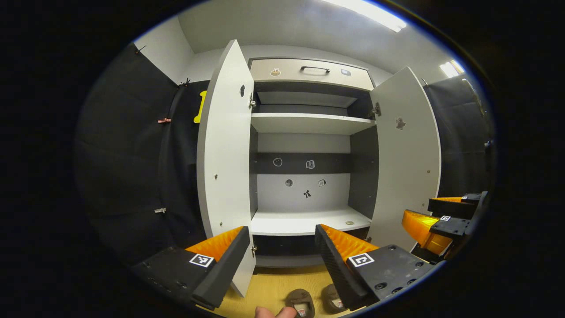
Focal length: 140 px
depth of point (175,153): 0.798 m
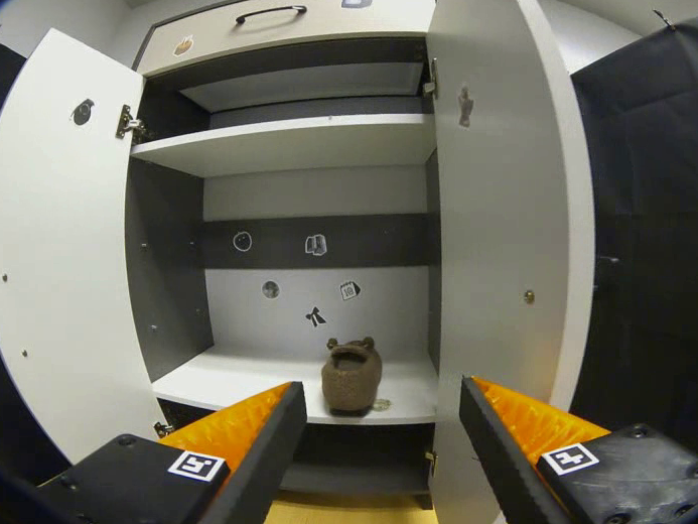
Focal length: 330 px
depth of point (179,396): 0.435 m
